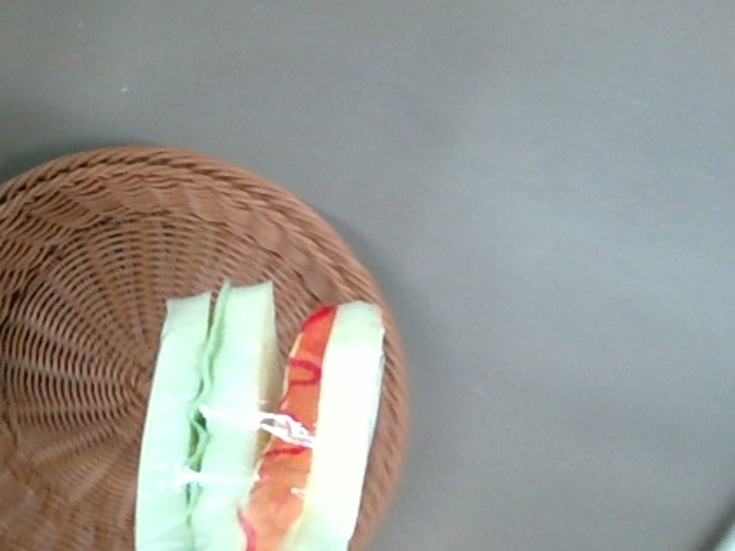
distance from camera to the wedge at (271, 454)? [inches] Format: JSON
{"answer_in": 5.9}

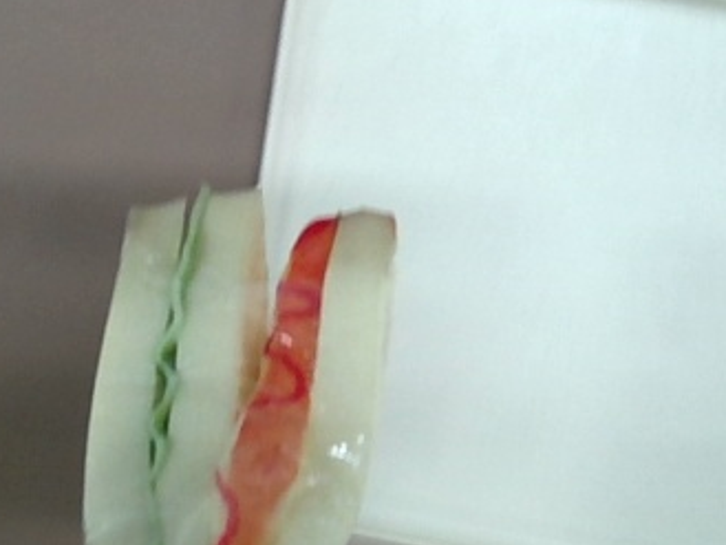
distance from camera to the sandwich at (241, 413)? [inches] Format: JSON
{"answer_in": 5.9}

